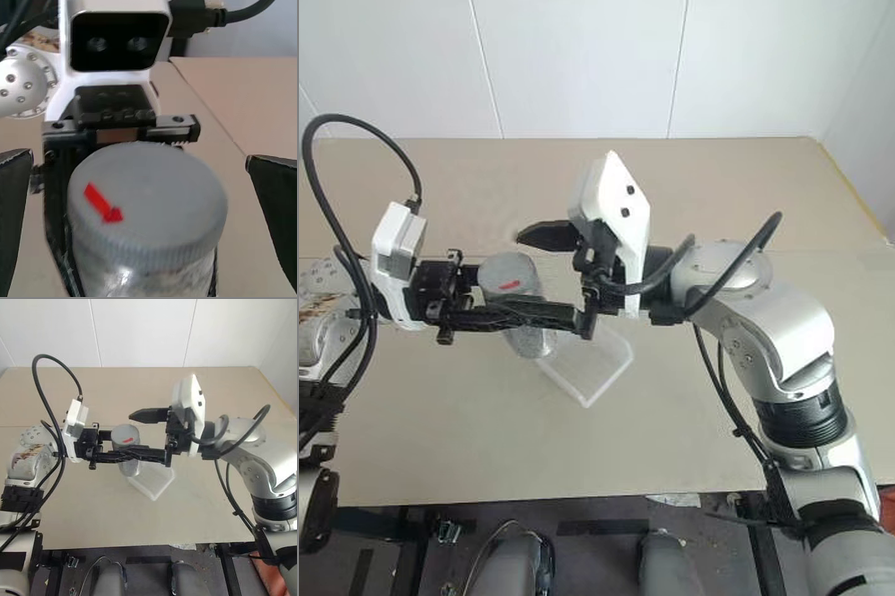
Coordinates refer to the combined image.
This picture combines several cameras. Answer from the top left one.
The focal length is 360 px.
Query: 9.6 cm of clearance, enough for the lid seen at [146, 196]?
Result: yep
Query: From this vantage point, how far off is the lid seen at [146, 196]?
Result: 10.3 cm
